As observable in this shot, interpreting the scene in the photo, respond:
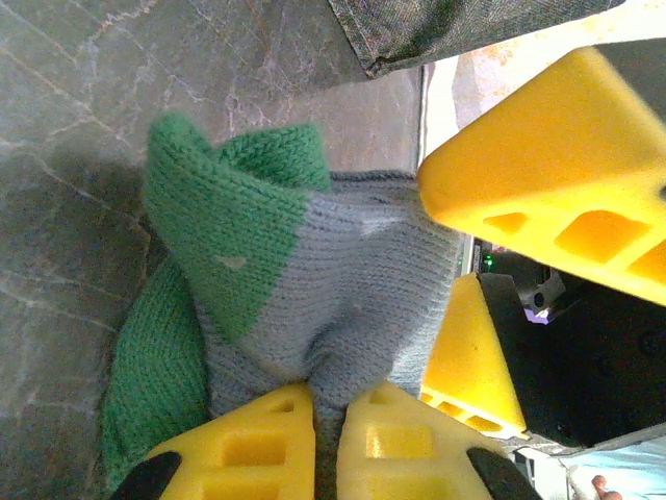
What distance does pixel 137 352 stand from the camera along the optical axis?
81 millimetres

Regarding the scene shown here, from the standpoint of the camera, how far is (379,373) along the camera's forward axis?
8.1cm

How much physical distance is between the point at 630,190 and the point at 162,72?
0.10 meters

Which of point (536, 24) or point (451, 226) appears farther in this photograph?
point (536, 24)

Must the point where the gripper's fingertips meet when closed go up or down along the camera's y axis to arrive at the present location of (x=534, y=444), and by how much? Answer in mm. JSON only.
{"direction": "down", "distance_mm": 28}

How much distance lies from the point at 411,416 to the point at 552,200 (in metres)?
0.04

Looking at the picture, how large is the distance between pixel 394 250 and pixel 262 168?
0.100ft

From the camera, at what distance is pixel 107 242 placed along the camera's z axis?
0.08 meters

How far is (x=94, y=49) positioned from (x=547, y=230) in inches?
3.62

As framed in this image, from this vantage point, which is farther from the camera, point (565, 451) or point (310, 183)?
point (565, 451)

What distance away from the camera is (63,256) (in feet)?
0.24

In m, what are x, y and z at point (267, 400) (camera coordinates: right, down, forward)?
(-0.012, 0.029, 0.080)

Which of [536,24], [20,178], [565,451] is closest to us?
[20,178]

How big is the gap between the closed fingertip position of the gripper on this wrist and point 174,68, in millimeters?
87

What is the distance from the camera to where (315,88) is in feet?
0.53

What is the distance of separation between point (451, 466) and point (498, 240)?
0.04 m

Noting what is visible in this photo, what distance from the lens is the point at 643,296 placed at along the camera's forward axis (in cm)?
7.4

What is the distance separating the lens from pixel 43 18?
0.07 meters

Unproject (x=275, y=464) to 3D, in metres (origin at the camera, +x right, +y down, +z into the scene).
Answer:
(-0.008, 0.034, 0.065)

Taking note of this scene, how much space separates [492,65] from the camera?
621mm

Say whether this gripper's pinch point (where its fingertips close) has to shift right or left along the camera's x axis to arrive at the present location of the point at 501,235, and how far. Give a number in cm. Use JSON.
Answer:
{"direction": "right", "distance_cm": 3.0}

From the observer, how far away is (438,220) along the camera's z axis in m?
0.08

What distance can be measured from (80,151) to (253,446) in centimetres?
6.3

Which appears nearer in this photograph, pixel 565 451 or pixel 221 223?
pixel 221 223

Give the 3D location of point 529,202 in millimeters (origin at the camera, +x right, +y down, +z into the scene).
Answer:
(33, -8, 67)

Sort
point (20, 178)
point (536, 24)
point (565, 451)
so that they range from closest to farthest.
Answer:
point (20, 178)
point (565, 451)
point (536, 24)

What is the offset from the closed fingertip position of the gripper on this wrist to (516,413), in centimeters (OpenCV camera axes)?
(5.8, 1.6, 3.5)
